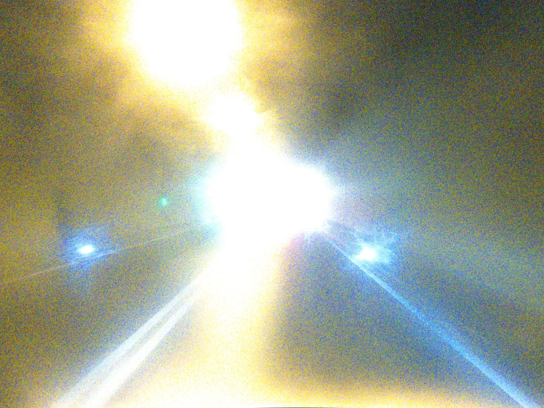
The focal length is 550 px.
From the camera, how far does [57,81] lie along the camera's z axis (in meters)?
15.0

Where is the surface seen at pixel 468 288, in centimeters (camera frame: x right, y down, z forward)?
(342, 141, 941)

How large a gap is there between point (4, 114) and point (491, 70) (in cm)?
1075

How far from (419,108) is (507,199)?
5175 millimetres

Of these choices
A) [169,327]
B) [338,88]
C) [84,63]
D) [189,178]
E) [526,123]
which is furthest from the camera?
[189,178]

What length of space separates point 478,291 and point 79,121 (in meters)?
13.2

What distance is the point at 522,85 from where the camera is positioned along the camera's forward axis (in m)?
8.17

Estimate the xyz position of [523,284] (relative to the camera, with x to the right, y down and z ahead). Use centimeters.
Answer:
(368, 112, 789)

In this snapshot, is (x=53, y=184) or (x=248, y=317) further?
(x=53, y=184)

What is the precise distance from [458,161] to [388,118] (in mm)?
6082

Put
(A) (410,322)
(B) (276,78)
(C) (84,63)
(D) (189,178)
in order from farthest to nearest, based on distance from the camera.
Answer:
(D) (189,178) > (B) (276,78) > (C) (84,63) > (A) (410,322)

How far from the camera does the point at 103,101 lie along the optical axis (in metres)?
18.5

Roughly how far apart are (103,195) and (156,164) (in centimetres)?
785

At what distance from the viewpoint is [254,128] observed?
26570mm

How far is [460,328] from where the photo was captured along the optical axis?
266 inches

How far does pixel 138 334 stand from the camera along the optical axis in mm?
6559

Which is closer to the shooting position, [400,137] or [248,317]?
[248,317]

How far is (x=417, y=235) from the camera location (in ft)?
48.8

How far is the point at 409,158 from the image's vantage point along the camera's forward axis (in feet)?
52.0

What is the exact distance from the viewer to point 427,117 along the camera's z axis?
43.5 ft

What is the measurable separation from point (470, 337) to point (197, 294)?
4.77m

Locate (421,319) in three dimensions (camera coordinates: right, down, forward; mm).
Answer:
(2098, 1545, 7619)
